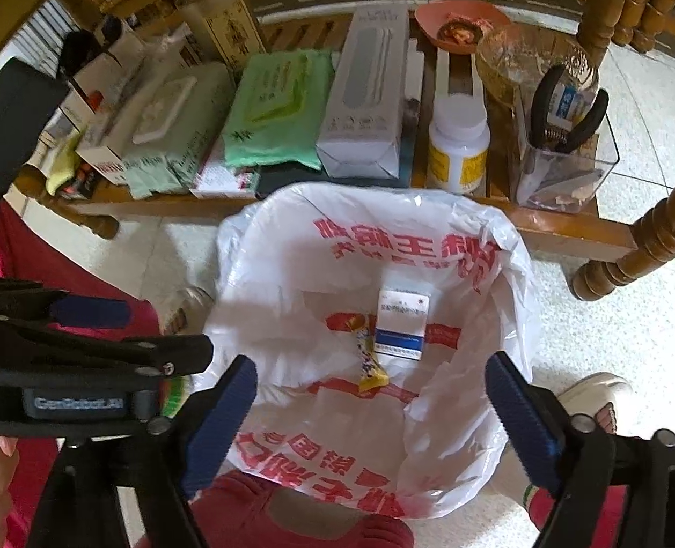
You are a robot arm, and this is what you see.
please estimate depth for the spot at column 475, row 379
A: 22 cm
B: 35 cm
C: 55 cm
A
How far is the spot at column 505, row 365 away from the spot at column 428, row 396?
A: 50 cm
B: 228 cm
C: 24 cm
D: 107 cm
C
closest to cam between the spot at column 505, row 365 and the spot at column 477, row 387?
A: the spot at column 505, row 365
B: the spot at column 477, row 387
A
